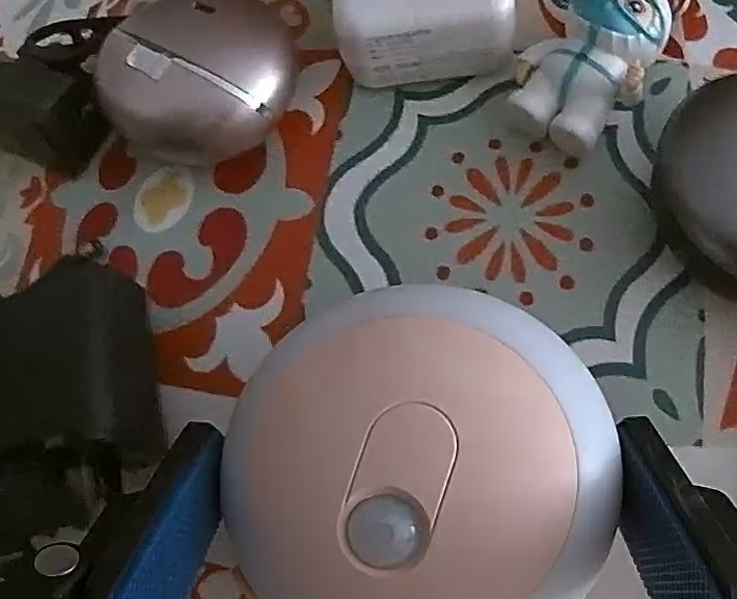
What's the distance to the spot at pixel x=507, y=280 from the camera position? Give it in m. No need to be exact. 0.14 m
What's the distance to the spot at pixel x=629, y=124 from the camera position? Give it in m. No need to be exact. 0.15 m
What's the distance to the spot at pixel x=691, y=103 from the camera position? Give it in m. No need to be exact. 0.12 m
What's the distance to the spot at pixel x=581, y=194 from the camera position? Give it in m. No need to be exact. 0.14 m
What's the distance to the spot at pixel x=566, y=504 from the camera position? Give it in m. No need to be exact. 0.09 m
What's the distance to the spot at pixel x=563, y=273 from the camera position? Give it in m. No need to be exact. 0.14 m
